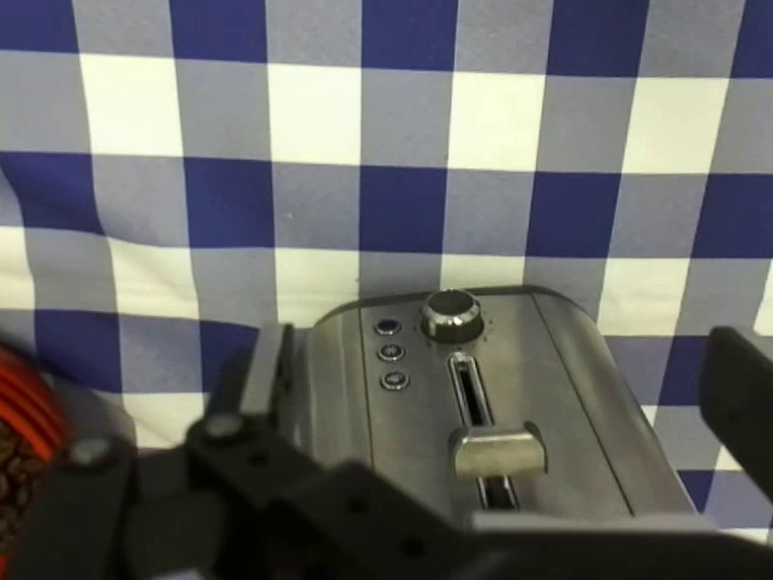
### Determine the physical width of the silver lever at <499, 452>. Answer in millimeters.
approx. 16 mm

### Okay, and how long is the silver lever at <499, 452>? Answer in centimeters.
approx. 3.0 cm

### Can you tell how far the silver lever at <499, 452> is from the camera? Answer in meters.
approx. 0.247 m

